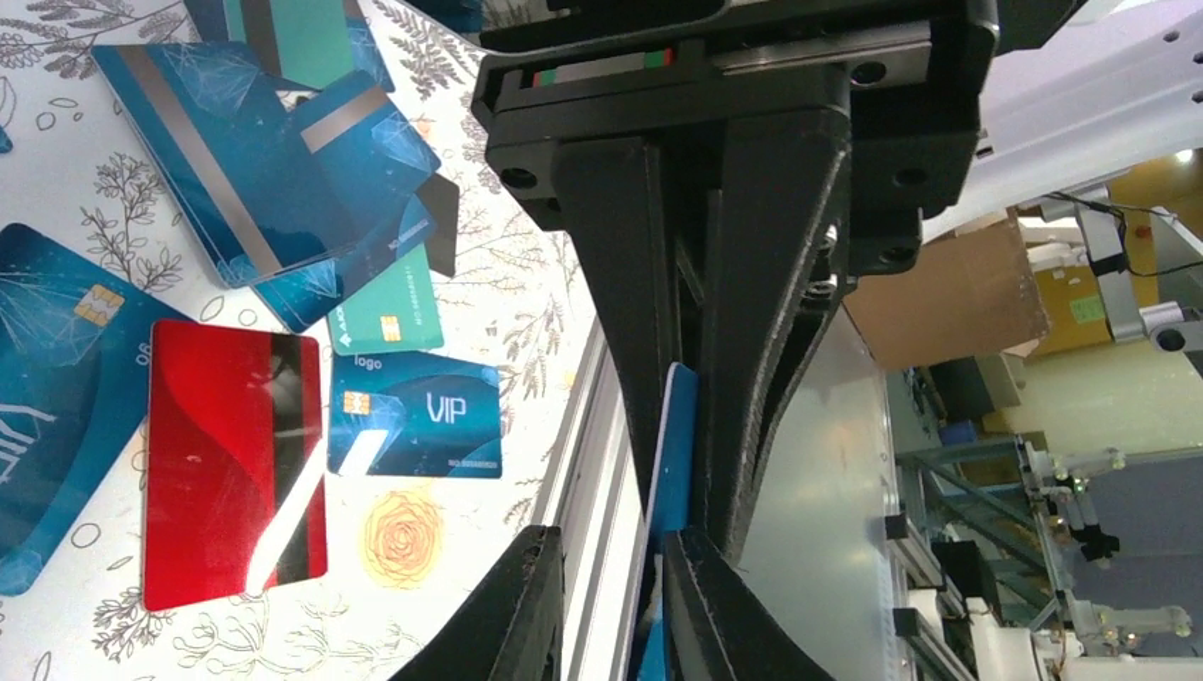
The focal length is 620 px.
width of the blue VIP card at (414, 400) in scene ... 2.0 in
